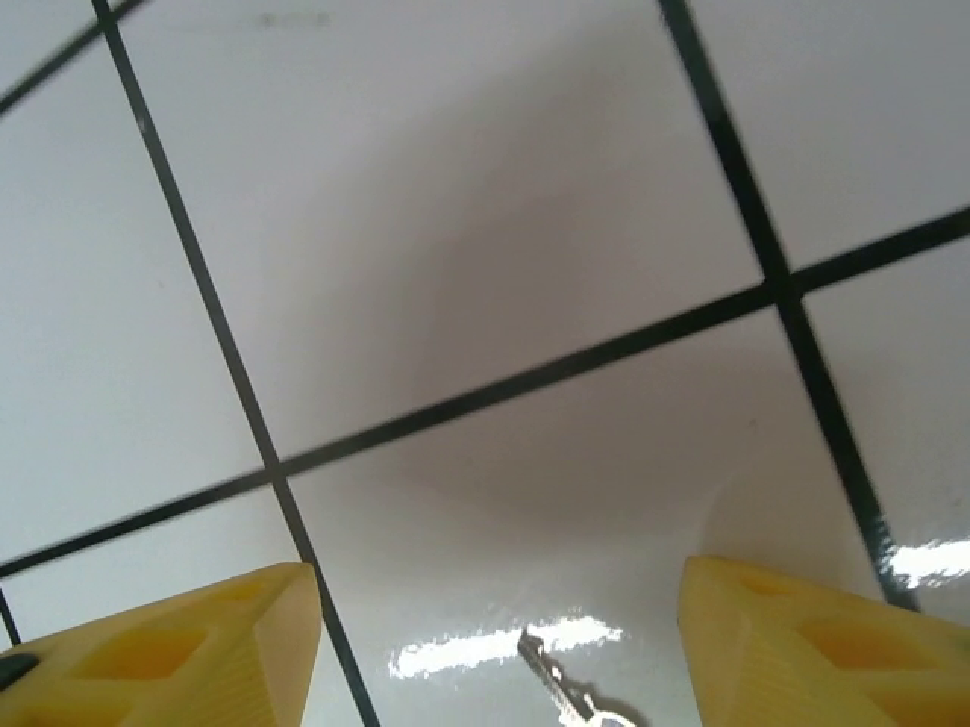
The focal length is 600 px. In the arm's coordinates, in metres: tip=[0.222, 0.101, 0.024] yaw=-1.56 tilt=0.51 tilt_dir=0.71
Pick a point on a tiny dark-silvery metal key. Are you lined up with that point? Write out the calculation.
Tiny dark-silvery metal key: pixel (564, 694)
Where the gripper would land: (525, 554)
Gap right in the image: about 0.007 m
Gap up in the image: about -0.026 m
Image right, in the arm's axes = (cos(yaw), sin(yaw)) = (cos(-1.56), sin(-1.56)) = (0.011, -1.000)
Image up, in the arm's axes = (-sin(yaw), cos(yaw)) = (1.000, 0.011)
Move = gap right * image right + gap up * image up = 0.007 * (0.011, -1.000) + (-0.026) * (1.000, 0.011) = (-0.026, -0.007) m
Target = tip + move = (0.222, 0.101) + (-0.026, -0.007) = (0.196, 0.094) m
Distance to move = sqrt((-0.026)^2 + (-0.007)^2) = 0.027 m
Lined up (within 0.02 m)? 0.027 >= 0.02, so no
